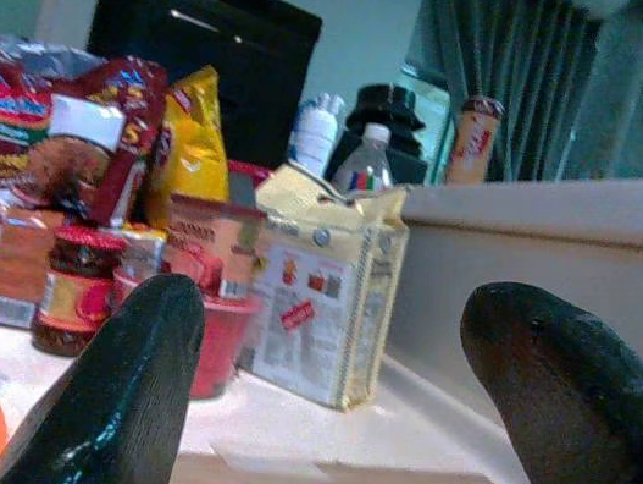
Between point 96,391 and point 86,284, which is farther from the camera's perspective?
point 86,284

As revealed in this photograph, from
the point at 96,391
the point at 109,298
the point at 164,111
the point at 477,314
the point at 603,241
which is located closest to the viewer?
the point at 96,391

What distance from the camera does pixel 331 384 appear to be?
1.518 ft

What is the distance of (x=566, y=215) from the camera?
1.269 feet

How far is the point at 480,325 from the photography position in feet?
0.323

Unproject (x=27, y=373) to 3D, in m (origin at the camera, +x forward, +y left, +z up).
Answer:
(0.363, 0.226, -0.101)

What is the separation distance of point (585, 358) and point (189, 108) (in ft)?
1.611

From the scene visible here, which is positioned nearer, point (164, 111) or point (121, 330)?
point (121, 330)

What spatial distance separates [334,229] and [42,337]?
10.82 inches

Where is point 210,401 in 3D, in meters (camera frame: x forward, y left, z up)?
(0.408, 0.094, -0.135)

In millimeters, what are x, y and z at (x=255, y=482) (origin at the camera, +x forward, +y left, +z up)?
(297, 41, -148)

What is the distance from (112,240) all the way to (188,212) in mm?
74

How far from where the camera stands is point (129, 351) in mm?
67

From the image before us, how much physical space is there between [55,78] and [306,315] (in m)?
0.335

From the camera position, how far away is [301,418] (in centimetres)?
42.6

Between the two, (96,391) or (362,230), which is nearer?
(96,391)

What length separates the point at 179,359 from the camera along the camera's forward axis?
0.269 feet

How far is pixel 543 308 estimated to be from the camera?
0.083 m

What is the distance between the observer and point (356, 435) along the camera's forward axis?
0.418 metres

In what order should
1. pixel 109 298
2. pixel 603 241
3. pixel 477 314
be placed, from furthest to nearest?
pixel 109 298 → pixel 603 241 → pixel 477 314

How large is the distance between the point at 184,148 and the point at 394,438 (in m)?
0.344

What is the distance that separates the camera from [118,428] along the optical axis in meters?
0.056

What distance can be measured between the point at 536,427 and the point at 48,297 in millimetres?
426
